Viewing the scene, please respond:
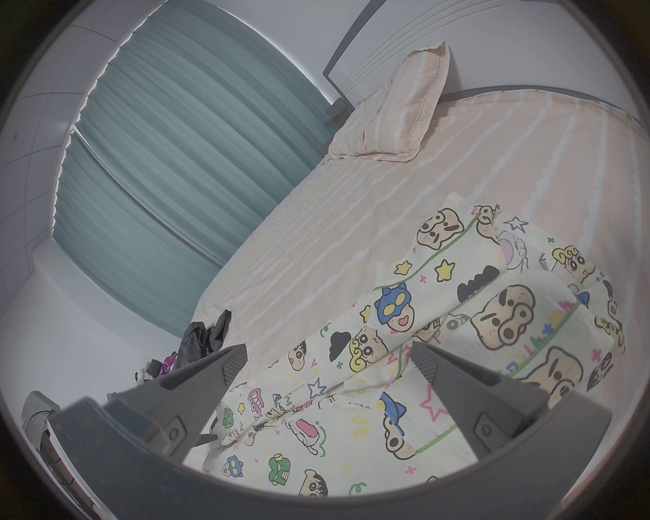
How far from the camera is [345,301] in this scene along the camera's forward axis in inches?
9.77

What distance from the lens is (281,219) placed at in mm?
835

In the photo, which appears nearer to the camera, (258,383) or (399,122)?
(258,383)

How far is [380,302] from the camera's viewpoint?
0.181 m

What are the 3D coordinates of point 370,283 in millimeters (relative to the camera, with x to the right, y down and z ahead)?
(62, 33, 236)

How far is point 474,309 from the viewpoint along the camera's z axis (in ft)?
0.423

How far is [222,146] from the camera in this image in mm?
1124

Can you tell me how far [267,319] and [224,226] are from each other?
1.408m

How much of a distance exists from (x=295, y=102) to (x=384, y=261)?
157.0cm

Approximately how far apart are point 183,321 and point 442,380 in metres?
2.698

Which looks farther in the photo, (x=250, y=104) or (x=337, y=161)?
(x=250, y=104)

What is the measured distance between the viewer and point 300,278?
0.370m

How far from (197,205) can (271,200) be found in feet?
2.226

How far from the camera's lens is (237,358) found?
0.263ft

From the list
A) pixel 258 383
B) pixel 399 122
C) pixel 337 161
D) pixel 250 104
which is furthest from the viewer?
pixel 250 104

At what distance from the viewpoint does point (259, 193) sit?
4.570 feet

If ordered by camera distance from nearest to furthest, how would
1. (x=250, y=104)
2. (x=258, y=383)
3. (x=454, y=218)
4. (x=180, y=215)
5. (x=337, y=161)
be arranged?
(x=454, y=218) → (x=258, y=383) → (x=337, y=161) → (x=250, y=104) → (x=180, y=215)

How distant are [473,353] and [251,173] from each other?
160.8cm

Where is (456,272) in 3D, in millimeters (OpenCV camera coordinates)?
(124, 12, 142)

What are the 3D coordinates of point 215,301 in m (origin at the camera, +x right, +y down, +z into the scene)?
(-0.605, 0.229, 0.856)

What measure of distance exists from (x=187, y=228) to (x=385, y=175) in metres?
1.723

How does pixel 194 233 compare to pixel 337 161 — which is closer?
pixel 337 161

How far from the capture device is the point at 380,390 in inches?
4.64
